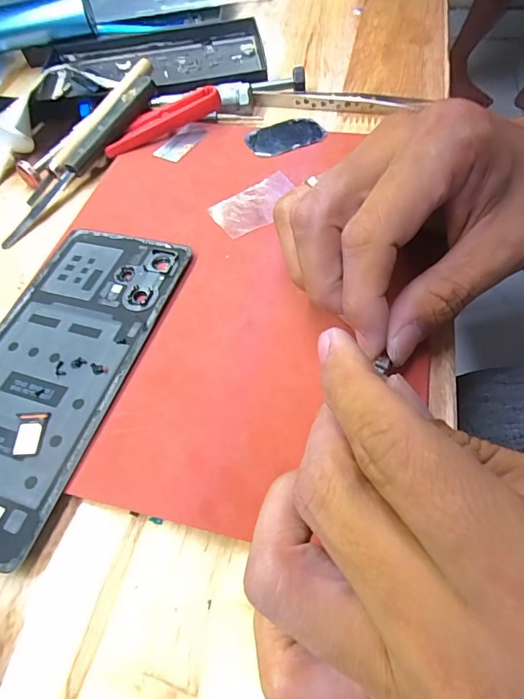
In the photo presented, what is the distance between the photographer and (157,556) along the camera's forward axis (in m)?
0.149

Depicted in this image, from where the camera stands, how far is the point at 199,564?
147 millimetres

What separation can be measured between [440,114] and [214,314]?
0.116 metres

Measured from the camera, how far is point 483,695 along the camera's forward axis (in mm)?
78

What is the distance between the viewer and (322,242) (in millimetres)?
161

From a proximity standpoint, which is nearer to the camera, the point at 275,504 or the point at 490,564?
the point at 490,564

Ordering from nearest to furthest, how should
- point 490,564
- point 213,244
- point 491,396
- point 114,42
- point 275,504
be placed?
point 490,564 < point 275,504 < point 213,244 < point 491,396 < point 114,42

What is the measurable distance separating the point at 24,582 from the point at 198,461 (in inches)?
2.81

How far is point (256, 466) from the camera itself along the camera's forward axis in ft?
0.521

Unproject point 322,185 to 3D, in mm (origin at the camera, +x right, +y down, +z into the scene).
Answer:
(22, -60, 160)

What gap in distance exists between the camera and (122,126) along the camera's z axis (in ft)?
0.912

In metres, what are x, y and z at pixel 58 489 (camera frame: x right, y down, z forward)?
(-0.075, 0.051, 0.156)

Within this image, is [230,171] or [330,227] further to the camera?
[230,171]

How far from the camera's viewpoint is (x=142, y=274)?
0.702 ft

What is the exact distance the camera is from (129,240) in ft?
0.755

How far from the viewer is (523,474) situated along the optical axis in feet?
0.372

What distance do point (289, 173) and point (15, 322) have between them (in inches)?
6.75

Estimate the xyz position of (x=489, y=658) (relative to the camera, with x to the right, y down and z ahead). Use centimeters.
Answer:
(4.1, 5.5, 7.8)

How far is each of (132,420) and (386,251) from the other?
0.114m

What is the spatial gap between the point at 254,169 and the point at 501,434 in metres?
0.236

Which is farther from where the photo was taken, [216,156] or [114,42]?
[114,42]

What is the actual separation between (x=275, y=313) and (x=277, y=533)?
110 millimetres

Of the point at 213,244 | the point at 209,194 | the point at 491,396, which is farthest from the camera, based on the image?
the point at 491,396
